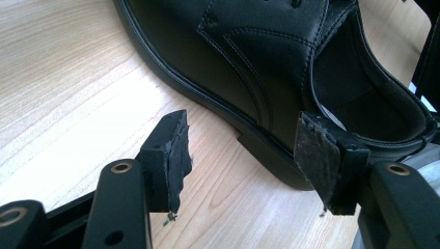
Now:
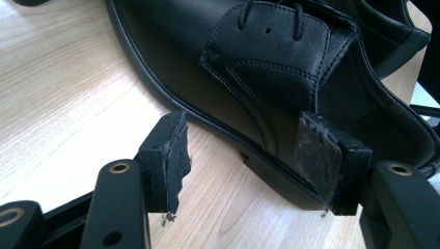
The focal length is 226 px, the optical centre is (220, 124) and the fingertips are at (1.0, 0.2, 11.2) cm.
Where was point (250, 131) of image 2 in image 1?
[245, 103]
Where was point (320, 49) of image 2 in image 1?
[318, 16]
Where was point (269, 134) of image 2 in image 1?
[264, 106]
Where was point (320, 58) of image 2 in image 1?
[317, 25]
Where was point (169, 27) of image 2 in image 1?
out of view
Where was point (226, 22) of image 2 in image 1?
out of view
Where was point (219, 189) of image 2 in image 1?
[211, 163]
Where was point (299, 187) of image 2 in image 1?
[291, 163]
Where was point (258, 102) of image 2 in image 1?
[254, 70]
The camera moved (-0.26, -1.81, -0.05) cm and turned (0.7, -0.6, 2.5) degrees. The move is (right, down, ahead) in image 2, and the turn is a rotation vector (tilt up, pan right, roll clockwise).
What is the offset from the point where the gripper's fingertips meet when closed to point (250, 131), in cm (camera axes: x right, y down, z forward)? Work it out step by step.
In image 1: (245, 103)
Lens distortion: small
Corrected for the turn = (245, 103) rotated by (-0.7, 0.6, -2.5) degrees = (246, 105)
Shift in y = 105 - 131 = -26 px
Pixels from centre = 105 - 124 = -19 px
Depth = (focal length × move down - pixels from centre × move ahead) / shift = (226 × (-1.81) - (-19) × (-0.05)) / (-26) = (-409.06 - 0.95) / (-26) = -410.01 / (-26) = 15.8 cm
Right of the camera = (x - centre x) × depth / focal length = (250 - 220) × 15.8 / 226 = 2.1 cm
Down from the camera = (y - centre y) × depth / focal length = (131 - 124) × 15.8 / 226 = 0.5 cm
Offset = (right, down, depth) - fingertips = (2.1, 0.5, 15.8) - (1.0, 0.2, 11.2) = (1.1, 0.3, 4.6) cm
Between the fingers? no
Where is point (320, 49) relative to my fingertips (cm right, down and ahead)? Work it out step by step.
In image 1: (318, 16)
Lens distortion: small
Corrected for the turn = (318, 16) rotated by (-0.7, 0.6, -2.5) degrees = (315, 15)
Shift in y = 15 - 49 = -34 px
Pixels from centre = 15 - 124 = -109 px
Depth = (focal length × move down - pixels from centre × move ahead) / shift = (226 × (-1.81) - (-109) × (-0.05)) / (-34) = (-409.06 - 5.45) / (-34) = -414.51 / (-34) = 12.2 cm
Right of the camera = (x - centre x) × depth / focal length = (320 - 220) × 12.2 / 226 = 5.4 cm
Down from the camera = (y - centre y) × depth / focal length = (49 - 124) × 12.2 / 226 = -4.0 cm
Offset = (right, down, depth) - fingertips = (5.4, -4.0, 12.2) - (1.0, 0.2, 11.2) = (4.4, -4.2, 1.0) cm
Between the fingers? no
